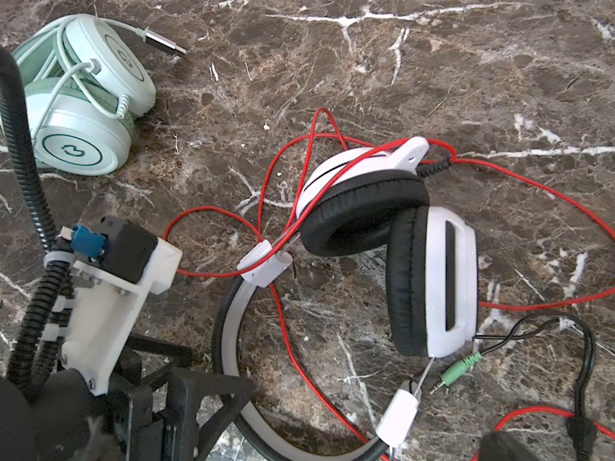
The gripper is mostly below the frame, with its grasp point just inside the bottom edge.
In the pointing direction, the distance still to close between the jaws and the white-and-black headset at (432, 269) is 5.0 inches.
In the left-right direction, the white-and-black headset at (432, 269) is displaced from the claw by 3.1 inches right.
